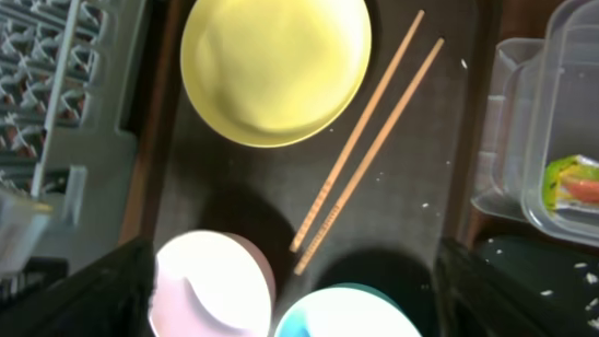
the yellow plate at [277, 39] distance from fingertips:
0.281 m
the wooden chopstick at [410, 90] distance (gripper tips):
0.245 m
